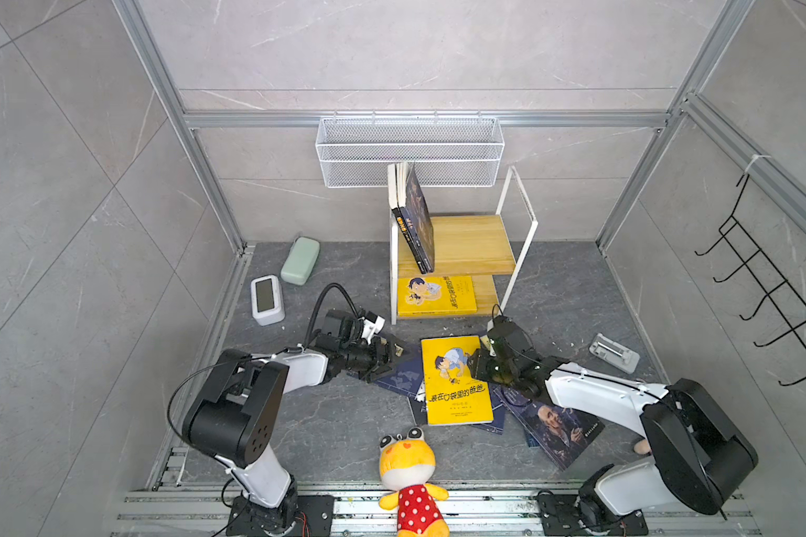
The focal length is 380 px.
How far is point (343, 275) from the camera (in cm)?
116.0
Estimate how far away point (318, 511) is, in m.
0.759
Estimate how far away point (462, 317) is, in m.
1.049
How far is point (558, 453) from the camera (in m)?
0.808
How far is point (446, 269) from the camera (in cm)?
88.9
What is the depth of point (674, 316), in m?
0.984
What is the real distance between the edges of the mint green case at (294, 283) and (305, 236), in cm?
18.0
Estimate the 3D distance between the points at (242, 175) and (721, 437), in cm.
114.8
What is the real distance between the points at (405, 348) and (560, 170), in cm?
67.6
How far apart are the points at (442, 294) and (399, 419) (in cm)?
34.6
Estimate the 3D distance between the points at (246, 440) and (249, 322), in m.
0.628
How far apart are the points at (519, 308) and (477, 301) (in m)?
0.138
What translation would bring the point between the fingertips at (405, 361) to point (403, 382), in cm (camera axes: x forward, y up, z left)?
1.5, -5.3, 0.6
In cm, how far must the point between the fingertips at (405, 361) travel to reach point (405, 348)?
5.8
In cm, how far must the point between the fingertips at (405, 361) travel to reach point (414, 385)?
5.9
